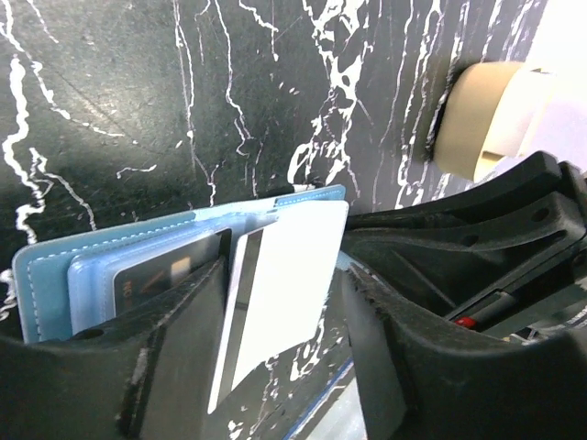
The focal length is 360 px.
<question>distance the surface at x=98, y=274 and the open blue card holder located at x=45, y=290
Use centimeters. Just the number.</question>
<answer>1.5</answer>
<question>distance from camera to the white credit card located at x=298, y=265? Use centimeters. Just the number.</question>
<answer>18.2</answer>
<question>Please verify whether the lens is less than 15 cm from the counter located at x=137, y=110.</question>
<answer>yes</answer>
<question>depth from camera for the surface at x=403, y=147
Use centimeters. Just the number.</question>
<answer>27.8</answer>
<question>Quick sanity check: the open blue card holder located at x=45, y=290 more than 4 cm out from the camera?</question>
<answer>yes</answer>
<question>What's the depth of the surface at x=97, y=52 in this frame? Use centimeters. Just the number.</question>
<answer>9.1</answer>
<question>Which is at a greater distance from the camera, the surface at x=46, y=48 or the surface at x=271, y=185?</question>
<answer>surface at x=271, y=185</answer>
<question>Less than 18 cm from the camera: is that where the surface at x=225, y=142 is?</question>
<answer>yes</answer>
